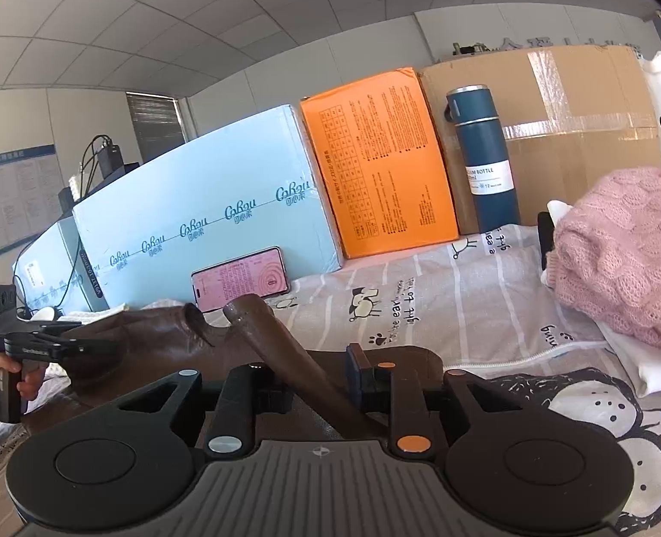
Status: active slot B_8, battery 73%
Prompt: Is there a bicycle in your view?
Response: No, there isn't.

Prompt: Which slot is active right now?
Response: B_8

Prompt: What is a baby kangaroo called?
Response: A joey

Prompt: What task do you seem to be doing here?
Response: I seem to be handling a brown, leather-like item on a cloth-covered surface.

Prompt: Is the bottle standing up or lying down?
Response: Standing upright

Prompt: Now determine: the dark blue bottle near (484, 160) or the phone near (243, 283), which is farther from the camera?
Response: Between the phone near (243, 283) and the dark blue bottle near (484, 160), the one that lies farther from the camera is the phone.

